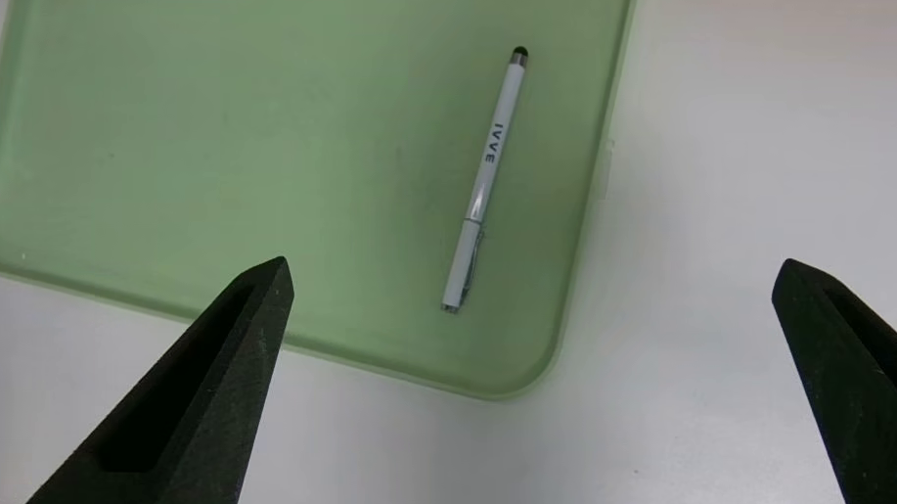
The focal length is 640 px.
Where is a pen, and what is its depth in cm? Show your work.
Pixel: (485, 181)
Opposite edges: (450, 311), (522, 48)
Size in the image = sqrt((522 - 450)**2 + (311 - 48)**2) = 273 px
Actual size ~ 13.9 cm
Distance from the camera = focal length * actual size / size in the image = 640 * 13.9 / 273 = 32.6 cm
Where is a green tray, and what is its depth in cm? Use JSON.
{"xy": [235, 129], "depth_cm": 36.6}
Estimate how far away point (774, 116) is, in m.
0.300
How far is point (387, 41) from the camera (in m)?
0.347
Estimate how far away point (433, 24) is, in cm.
34.1
